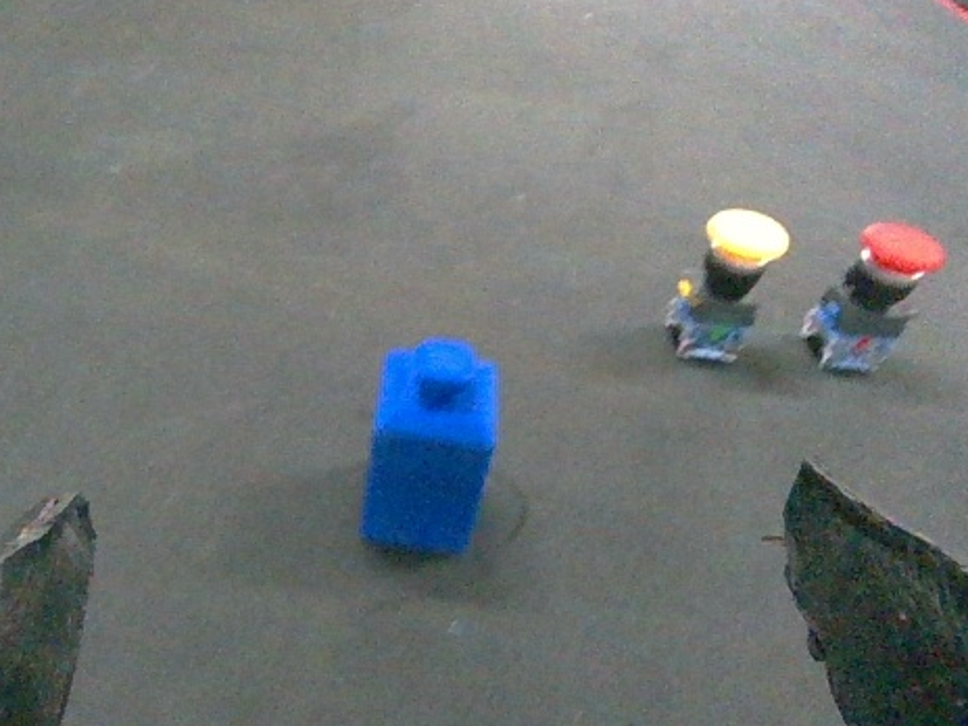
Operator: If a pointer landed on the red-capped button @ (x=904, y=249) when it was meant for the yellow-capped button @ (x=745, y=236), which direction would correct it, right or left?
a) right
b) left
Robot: b
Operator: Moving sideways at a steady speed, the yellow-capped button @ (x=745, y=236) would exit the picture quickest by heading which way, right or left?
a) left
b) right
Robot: b
